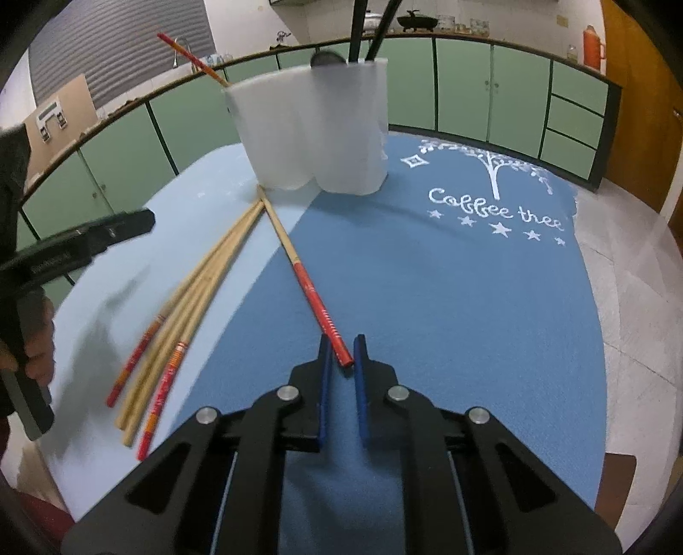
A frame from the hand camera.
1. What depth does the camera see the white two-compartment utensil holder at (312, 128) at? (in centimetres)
19.5cm
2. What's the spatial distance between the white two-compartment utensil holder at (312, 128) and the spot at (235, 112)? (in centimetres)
8.3cm
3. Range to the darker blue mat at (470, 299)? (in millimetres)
145mm
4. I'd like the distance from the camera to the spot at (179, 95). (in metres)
0.938m
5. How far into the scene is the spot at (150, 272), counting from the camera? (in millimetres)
210mm
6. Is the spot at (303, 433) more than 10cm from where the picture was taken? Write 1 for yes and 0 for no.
0
